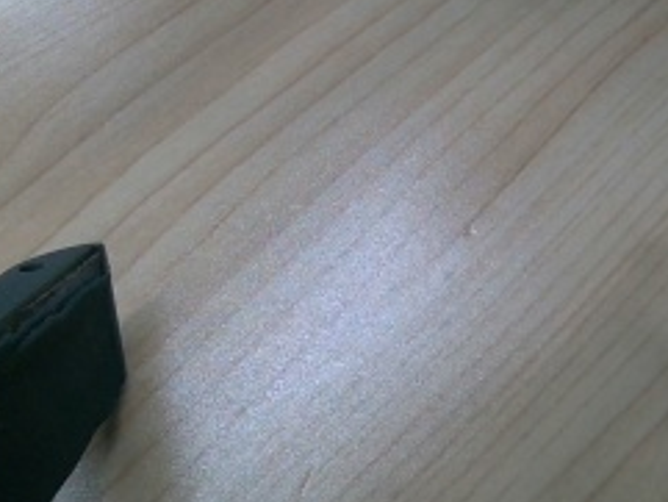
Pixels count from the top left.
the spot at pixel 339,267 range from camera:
10 cm.
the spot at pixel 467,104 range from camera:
12 cm.
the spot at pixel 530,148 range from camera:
11 cm.
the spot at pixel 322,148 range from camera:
11 cm.
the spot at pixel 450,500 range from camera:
9 cm.
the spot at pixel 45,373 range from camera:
7 cm.
